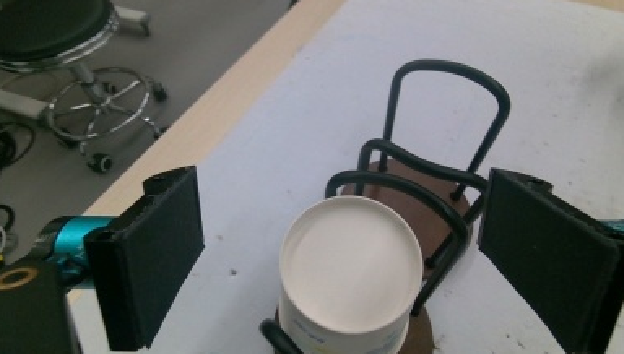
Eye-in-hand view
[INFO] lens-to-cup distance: 5.0 inches
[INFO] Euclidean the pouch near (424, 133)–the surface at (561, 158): not found
